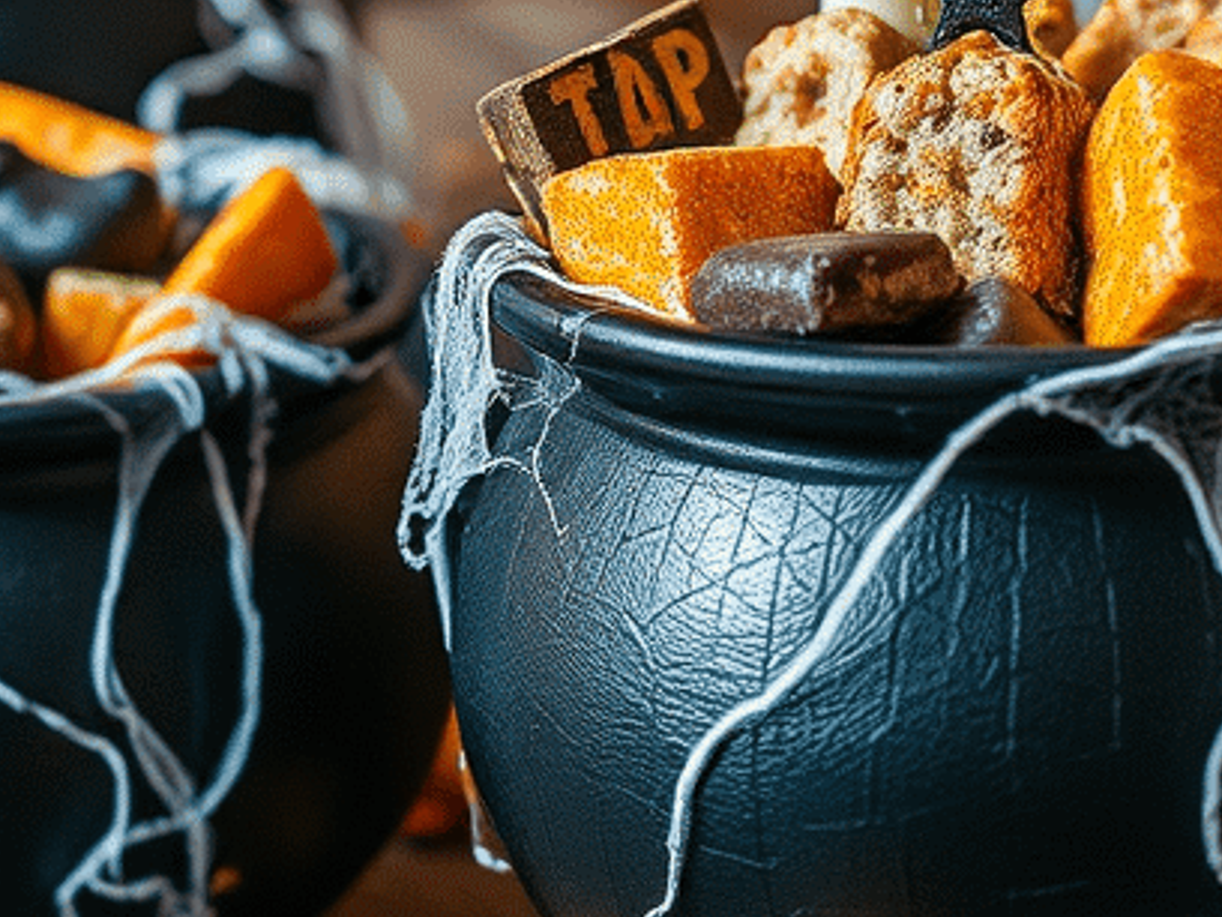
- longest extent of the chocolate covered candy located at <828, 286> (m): 0.05
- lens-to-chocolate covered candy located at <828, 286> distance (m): 1.29
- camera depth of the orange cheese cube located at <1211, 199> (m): 1.29
